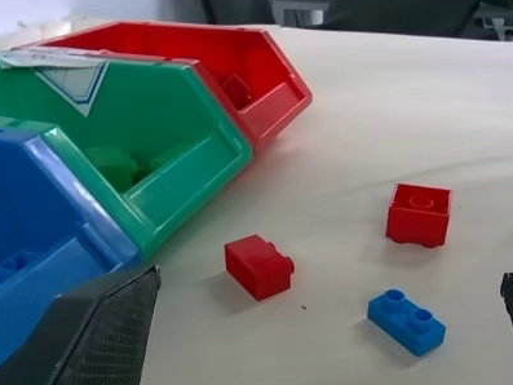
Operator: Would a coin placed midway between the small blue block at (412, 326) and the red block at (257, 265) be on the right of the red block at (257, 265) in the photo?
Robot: yes
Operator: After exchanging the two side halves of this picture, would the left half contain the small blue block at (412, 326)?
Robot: yes
